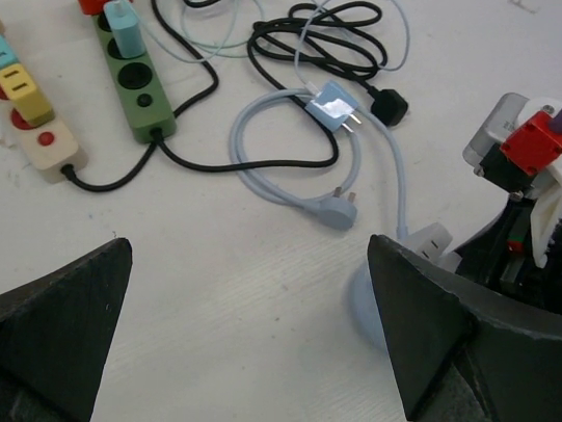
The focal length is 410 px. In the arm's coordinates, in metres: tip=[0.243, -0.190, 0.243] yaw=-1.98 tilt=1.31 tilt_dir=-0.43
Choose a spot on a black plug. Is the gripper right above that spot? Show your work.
Black plug: at (389, 107)
Going straight down, the gripper lands at: (241, 322)
Error right in the picture ≈ 0.157 m
Error up in the picture ≈ 0.224 m
Picture right, in the arm's axes = (cos(yaw), sin(yaw)) = (cos(-1.98), sin(-1.98)) = (-0.398, -0.917)
Picture up, in the arm's axes = (-sin(yaw), cos(yaw)) = (0.917, -0.398)
Move = error right * picture right + error up * picture up = 0.157 * (-0.398, -0.917) + 0.224 * (0.917, -0.398) = (0.143, -0.233) m
New position = tip + move = (0.243, -0.190) + (0.143, -0.233) = (0.386, -0.423) m
Distance to move = sqrt(0.143^2 + (-0.233)^2) = 0.273 m
Lined up (within 0.02 m)? 0.273 >= 0.02, so no
